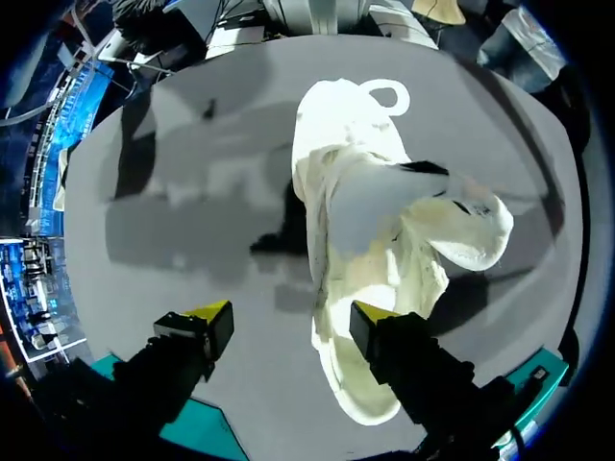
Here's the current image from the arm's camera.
Give me the range from the camera to point column 448, row 131. [mm]

183 millimetres or so.

I'm checking: the table @ column 192, row 192 further than 290 millimetres from the camera? Reply YES or NO.

NO

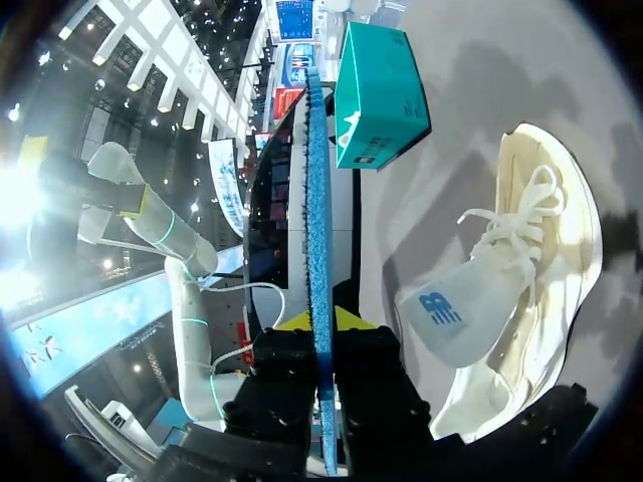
Give me the range from the camera to point column 259, row 264. [mm]

2754 millimetres or so.

I'm checking: the shoe tongue @ column 472, row 285 further than 40 millimetres from the camera? Reply YES or NO.

YES

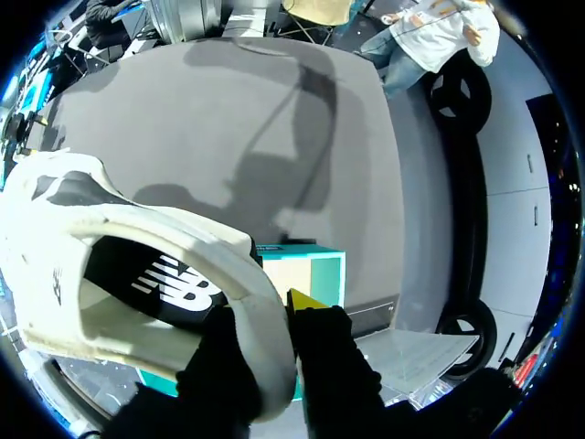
Give me the range from the camera to point column 399, row 326. [mm]

1393 millimetres or so.

I'm checking: point column 387, row 279 further than 1000 millimetres from the camera? Reply YES or NO.

NO

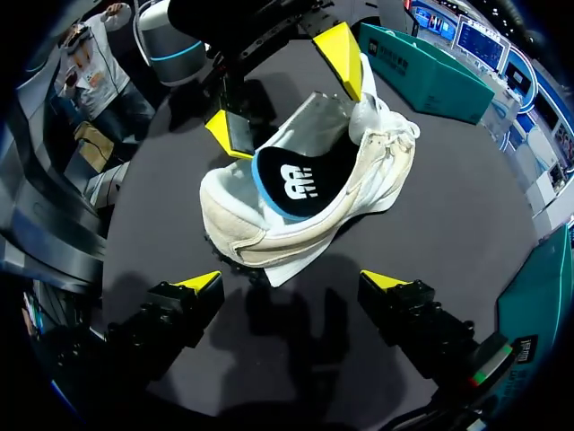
Give me the range from the camera to point column 358, row 230. [mm]

203 millimetres or so.

I'm checking: point column 353, row 91 further than 35 millimetres from the camera? Reply YES or NO.

YES

